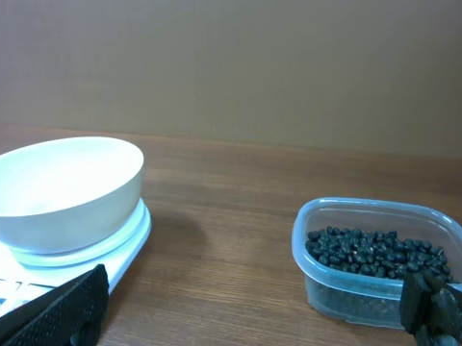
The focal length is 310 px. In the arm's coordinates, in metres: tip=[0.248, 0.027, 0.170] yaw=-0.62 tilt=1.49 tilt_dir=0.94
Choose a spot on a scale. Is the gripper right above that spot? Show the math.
Scale: at (9, 277)
Where the gripper would land: below the picture
Error right in the picture ≈ -0.234 m
Error up in the picture ≈ 0.142 m
Picture right, in the arm's axes = (cos(yaw), sin(yaw)) = (cos(-0.62), sin(-0.62)) = (0.814, -0.581)
Picture up, in the arm's axes = (-sin(yaw), cos(yaw)) = (0.581, 0.814)
Move = error right * picture right + error up * picture up = -0.234 * (0.814, -0.581) + 0.142 * (0.581, 0.814) = (-0.108, 0.252) m
Goal = tip + move = (0.248, 0.027) + (-0.108, 0.252) = (0.140, 0.279) m
Distance to move = sqrt((-0.108)^2 + 0.252^2) = 0.274 m
Lined up (within 0.02 m)? 0.274 >= 0.02, so no
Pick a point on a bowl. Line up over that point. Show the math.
Bowl: at (49, 196)
Where the gripper would land: below the picture
Error right in the picture ≈ -0.252 m
Error up in the picture ≈ 0.248 m
Picture right, in the arm's axes = (cos(yaw), sin(yaw)) = (cos(-0.62), sin(-0.62)) = (0.814, -0.581)
Picture up, in the arm's axes = (-sin(yaw), cos(yaw)) = (0.581, 0.814)
Move = error right * picture right + error up * picture up = -0.252 * (0.814, -0.581) + 0.248 * (0.581, 0.814) = (-0.061, 0.348) m
Goal = tip + move = (0.248, 0.027) + (-0.061, 0.348) = (0.187, 0.375) m
Distance to move = sqrt((-0.061)^2 + 0.348^2) = 0.353 m
Lined up to begin with (within 0.02 m)? 0.353 >= 0.02, so no
